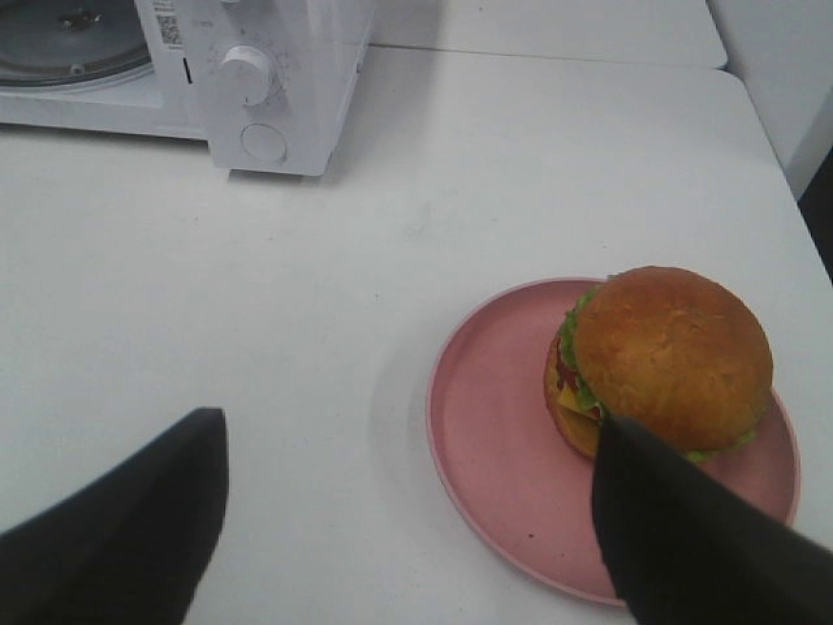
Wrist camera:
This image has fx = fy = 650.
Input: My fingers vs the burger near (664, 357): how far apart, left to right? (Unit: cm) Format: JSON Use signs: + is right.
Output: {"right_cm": 11.8}
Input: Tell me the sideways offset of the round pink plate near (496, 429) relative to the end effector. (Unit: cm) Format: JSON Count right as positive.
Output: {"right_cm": 5.4}
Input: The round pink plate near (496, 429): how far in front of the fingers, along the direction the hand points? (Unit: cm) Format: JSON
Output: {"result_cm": 23.9}
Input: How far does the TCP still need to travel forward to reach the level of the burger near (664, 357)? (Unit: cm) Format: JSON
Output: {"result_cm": 16.7}
